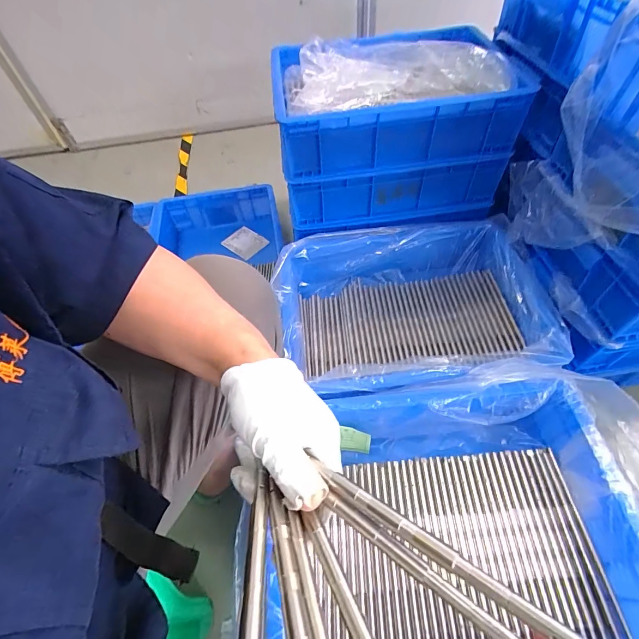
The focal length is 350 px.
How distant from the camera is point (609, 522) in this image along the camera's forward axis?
40.7 cm

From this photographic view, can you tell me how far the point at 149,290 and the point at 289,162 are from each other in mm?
403

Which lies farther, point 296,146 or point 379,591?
point 296,146

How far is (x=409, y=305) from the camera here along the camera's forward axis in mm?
654

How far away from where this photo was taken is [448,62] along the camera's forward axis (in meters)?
0.588

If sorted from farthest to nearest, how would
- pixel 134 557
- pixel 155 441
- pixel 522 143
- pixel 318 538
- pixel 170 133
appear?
pixel 170 133
pixel 522 143
pixel 155 441
pixel 134 557
pixel 318 538

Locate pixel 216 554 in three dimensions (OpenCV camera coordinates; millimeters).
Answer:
(-167, 380, 573)

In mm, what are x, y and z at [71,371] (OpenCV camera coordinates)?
(-156, 33, 222)

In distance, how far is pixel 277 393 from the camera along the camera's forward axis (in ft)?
0.757

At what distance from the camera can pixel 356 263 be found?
27.04 inches

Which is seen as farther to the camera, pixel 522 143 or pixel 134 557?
pixel 522 143

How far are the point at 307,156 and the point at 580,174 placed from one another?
0.384m

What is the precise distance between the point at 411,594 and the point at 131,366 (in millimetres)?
409

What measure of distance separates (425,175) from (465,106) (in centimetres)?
11.7

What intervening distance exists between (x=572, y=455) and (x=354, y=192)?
511mm

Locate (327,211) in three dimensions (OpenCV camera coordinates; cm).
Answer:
(1.5, -20.6, 67.2)

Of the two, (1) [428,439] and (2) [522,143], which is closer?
(1) [428,439]

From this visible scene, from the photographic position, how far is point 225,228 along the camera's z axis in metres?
1.017

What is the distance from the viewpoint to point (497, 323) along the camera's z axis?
61.5 centimetres

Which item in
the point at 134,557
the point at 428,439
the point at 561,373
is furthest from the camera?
the point at 428,439

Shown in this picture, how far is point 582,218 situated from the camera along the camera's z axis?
496 mm

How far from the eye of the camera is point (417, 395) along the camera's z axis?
1.573 ft

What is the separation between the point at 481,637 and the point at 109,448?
0.443 m
